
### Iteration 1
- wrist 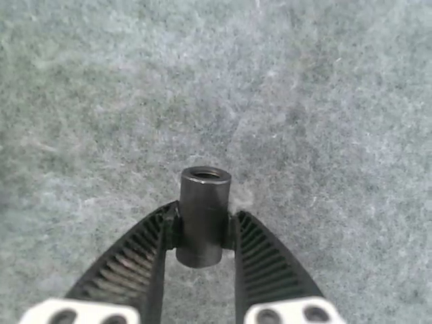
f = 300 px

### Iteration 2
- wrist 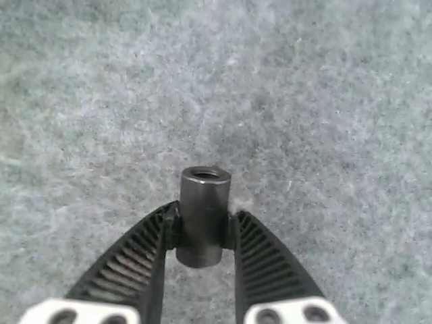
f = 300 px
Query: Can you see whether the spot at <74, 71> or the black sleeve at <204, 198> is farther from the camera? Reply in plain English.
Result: I'd go with the spot at <74, 71>.
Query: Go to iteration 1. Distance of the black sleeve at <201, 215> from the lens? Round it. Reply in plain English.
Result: Around 12 centimeters.
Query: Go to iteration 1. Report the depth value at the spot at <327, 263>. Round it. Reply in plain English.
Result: Maybe 15 centimeters.
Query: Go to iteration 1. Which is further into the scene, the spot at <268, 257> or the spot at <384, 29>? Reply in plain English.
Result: The spot at <384, 29> is deeper.
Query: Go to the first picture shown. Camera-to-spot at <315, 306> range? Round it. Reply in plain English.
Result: Looks like 7 centimeters.
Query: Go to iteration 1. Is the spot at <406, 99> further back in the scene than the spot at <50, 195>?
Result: yes
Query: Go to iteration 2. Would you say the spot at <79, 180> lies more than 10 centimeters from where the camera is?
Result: yes
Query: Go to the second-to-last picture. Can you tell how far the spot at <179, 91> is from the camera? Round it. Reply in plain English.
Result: I'd say 14 centimeters.
